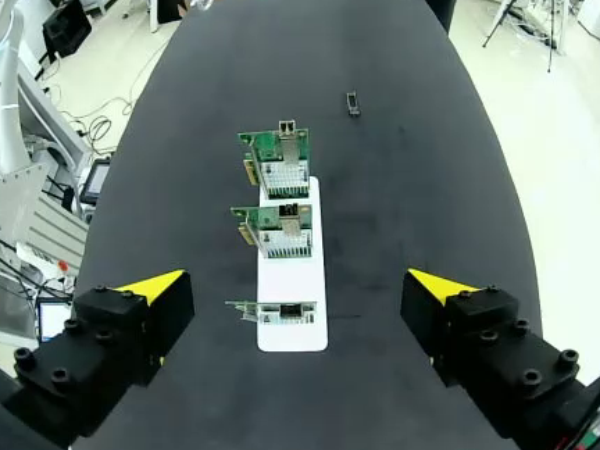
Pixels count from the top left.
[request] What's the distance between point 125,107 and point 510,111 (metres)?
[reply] 2.445 m
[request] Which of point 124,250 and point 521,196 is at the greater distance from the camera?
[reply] Point 521,196
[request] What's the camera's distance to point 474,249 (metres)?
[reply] 0.347 m
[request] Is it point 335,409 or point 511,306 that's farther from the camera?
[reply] Point 335,409
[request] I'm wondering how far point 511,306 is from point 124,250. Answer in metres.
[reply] 0.444 m
